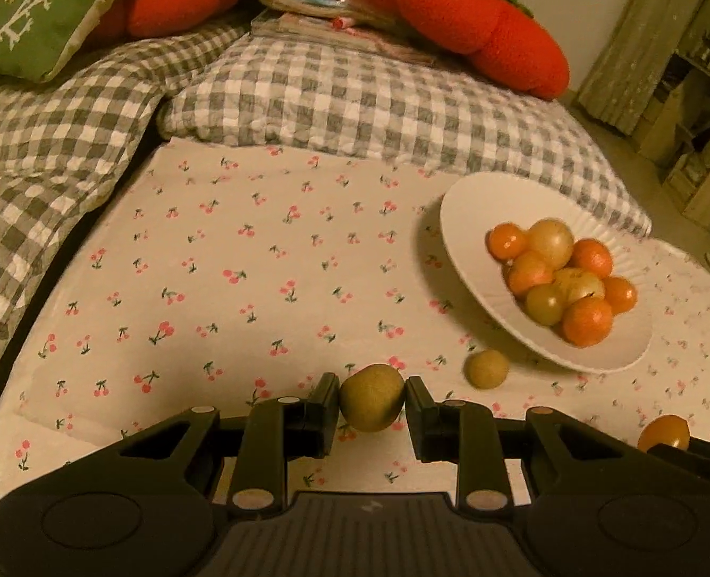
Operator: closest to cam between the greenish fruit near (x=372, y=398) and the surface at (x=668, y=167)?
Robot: The greenish fruit near (x=372, y=398)
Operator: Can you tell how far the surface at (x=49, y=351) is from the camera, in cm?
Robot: 20.6 centimeters
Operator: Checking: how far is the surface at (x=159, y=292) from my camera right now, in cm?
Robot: 25.4 centimeters
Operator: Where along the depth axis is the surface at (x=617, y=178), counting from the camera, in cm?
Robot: 43.0 centimeters
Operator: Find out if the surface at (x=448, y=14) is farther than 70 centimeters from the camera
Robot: No
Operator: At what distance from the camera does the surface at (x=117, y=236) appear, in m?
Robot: 0.275 meters
